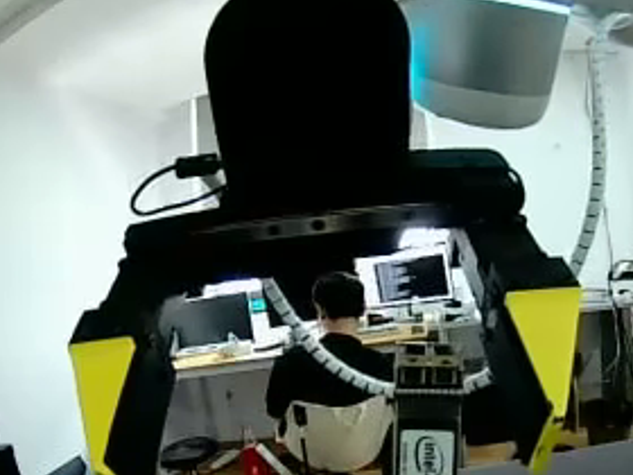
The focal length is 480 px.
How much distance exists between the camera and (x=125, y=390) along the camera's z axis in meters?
0.099

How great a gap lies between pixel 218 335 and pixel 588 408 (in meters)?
2.394

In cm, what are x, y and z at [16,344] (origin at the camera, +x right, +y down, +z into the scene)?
(-145.7, 38.4, 191.8)

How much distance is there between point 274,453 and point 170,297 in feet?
8.456

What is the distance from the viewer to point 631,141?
2569mm

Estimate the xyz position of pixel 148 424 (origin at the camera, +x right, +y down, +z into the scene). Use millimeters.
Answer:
(-45, 44, 109)

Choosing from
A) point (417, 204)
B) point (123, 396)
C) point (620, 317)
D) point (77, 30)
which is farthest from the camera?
point (77, 30)

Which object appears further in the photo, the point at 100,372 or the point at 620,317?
the point at 620,317

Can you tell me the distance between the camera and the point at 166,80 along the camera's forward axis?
10.490 ft

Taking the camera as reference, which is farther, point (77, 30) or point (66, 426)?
point (77, 30)

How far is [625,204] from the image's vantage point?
2.557m

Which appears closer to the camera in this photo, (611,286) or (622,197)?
(611,286)

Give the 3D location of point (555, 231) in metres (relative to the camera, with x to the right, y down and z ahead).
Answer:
(1.446, -0.088, 2.684)

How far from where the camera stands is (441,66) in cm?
28.7

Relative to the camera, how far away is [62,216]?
7.961 feet

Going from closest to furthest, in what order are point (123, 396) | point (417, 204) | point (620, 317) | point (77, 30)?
1. point (123, 396)
2. point (417, 204)
3. point (620, 317)
4. point (77, 30)

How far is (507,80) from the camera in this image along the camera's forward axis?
0.275 meters

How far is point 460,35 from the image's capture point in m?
0.274

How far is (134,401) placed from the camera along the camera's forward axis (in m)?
0.103

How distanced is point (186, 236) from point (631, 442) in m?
0.680

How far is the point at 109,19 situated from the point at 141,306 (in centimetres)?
308.4

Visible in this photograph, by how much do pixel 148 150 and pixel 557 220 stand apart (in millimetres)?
2805

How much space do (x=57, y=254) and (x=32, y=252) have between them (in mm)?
179
